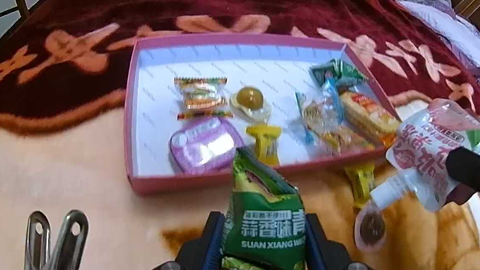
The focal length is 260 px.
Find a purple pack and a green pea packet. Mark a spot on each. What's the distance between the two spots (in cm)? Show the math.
Purple pack: at (204, 145), depth ≈ 20.4 cm
Green pea packet: at (263, 233), depth ≈ 9.1 cm
Gap across the image ≈ 5.8 cm
Depth gap = 20.4 - 9.1 = 11.3 cm
Distance = √(gap across the image² + depth gap²) = √(5.8² + 11.3²) = 12.7 cm
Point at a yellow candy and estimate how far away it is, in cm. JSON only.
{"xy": [265, 134], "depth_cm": 22.3}
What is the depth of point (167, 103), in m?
0.241
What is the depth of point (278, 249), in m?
0.091
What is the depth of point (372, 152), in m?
0.230
